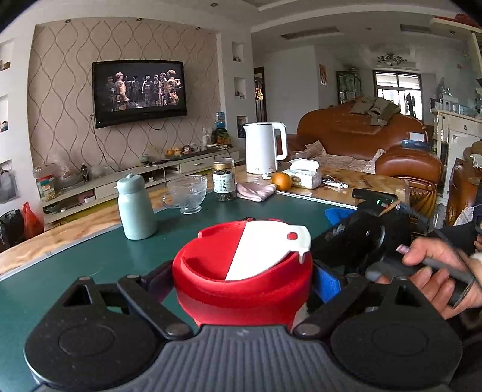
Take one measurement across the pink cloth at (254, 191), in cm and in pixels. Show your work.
Physical span ≈ 12.0 cm
Endpoints: (236, 190), (273, 193)
Apparent span = sqrt((273 - 236)^2 + (193 - 190)^2) = 37 px
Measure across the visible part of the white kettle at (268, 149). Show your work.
Physical span ≈ 20.6 cm
Endpoints: (245, 151), (287, 148)
Apparent span = sqrt((287 - 245)^2 + (151 - 148)^2) = 42 px
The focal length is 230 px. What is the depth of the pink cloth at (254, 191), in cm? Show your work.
Depth = focal length * physical span / apparent span = 230 * 12.0 / 37 = 74.6 cm
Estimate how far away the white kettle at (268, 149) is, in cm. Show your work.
Depth = focal length * physical span / apparent span = 230 * 20.6 / 42 = 112.8 cm
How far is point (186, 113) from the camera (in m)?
2.76
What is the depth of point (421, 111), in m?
3.86
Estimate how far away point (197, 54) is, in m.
2.67
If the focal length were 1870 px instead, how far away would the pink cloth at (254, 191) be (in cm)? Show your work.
Depth = focal length * physical span / apparent span = 1870 * 12.0 / 37 = 606.5 cm
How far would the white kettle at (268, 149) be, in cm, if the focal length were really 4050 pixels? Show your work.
Depth = focal length * physical span / apparent span = 4050 * 20.6 / 42 = 1986.4 cm
